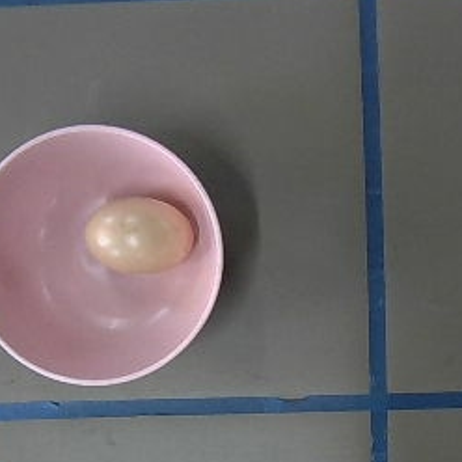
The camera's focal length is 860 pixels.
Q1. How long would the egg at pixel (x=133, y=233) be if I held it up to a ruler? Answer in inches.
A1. 2.3

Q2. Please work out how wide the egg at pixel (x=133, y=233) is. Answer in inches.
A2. 1.6

